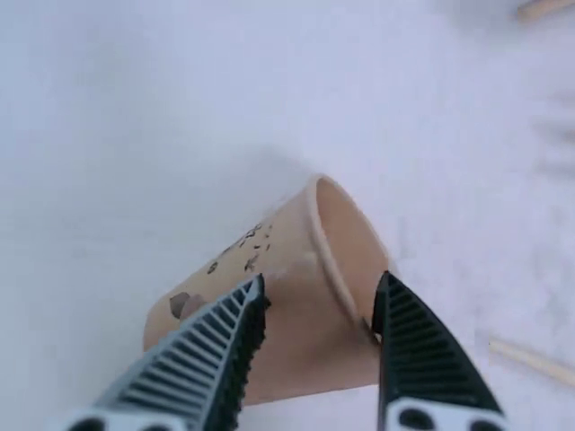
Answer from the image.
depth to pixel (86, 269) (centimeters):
21
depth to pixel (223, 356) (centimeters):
10
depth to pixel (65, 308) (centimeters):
21
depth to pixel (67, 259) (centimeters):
21
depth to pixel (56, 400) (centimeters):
22
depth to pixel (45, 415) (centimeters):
22
